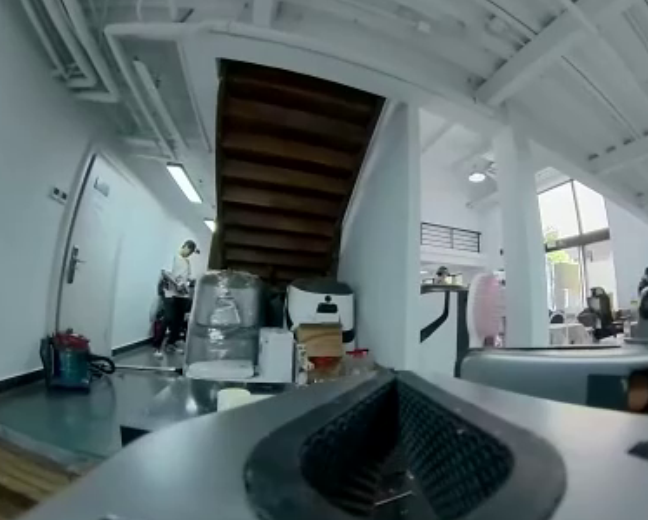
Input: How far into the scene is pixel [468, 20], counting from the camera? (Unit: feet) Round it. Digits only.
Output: 4
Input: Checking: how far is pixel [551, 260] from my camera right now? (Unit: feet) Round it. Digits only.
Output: 17
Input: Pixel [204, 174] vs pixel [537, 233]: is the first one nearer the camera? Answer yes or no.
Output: No.
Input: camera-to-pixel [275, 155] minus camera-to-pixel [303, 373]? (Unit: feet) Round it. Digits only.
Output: 4
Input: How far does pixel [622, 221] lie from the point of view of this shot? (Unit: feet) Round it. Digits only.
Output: 11
